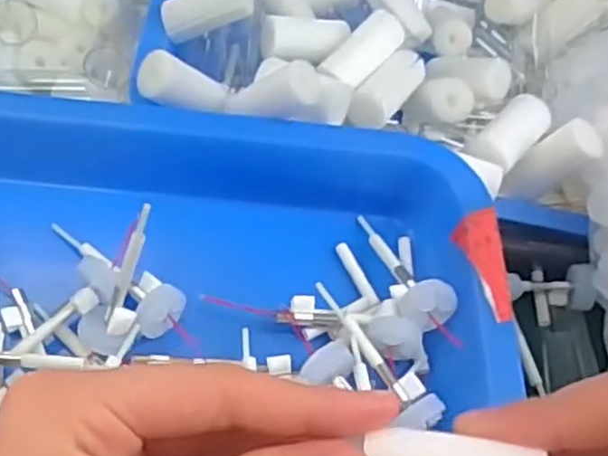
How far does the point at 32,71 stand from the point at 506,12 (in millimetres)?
244

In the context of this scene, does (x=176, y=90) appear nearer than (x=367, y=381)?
No

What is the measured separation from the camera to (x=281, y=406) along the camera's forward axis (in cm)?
16.1

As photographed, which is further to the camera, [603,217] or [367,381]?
[603,217]

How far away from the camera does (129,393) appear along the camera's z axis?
15.2cm

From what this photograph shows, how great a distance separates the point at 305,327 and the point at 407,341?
3.8 cm

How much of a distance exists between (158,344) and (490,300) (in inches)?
4.87

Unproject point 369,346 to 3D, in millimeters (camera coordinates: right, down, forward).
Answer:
(24, 45, 272)

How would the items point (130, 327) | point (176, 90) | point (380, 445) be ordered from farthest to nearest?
point (176, 90), point (130, 327), point (380, 445)

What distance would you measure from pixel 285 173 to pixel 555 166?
11.5 centimetres

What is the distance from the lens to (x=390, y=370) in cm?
27.0

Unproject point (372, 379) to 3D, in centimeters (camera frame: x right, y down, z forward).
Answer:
(2.5, 5.6, 26.8)

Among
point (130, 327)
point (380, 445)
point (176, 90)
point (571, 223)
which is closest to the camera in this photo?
point (380, 445)

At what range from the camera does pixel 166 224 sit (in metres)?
0.320

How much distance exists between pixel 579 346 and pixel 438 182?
92mm

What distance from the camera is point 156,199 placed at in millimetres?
318

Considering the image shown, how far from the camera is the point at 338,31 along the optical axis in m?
0.354

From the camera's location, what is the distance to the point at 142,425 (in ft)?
0.503

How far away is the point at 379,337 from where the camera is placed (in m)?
0.275

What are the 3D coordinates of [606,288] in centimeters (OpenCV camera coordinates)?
(12.3, 2.5, 30.9)

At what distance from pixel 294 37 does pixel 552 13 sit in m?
0.152

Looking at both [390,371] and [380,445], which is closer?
[380,445]

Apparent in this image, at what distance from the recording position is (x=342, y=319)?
0.276 metres
